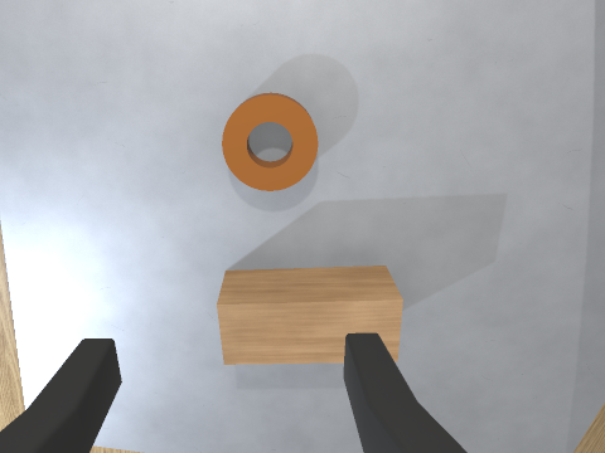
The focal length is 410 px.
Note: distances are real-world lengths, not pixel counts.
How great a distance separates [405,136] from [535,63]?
0.305ft

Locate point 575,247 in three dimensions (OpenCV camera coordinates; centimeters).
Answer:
(21.4, 1.7, 34.5)

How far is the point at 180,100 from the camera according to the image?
28.3 cm

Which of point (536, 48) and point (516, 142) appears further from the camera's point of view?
point (516, 142)

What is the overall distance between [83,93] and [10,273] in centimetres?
17.6

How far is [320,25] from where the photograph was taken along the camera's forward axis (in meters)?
0.271

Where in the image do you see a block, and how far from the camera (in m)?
(305, 313), 0.298 m

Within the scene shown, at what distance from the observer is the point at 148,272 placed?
336 mm

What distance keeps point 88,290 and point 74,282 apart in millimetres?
13

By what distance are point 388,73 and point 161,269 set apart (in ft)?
0.764

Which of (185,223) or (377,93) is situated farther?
(185,223)

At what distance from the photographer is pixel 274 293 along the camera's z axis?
0.305 meters

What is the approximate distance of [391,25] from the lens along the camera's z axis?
273 millimetres

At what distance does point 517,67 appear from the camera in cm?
28.9

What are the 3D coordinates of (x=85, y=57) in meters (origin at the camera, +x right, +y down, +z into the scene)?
(-0.151, -0.118, 0.268)

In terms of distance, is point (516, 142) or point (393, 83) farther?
point (516, 142)

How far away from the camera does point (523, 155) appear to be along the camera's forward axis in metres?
0.313

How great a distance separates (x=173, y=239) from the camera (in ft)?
1.067
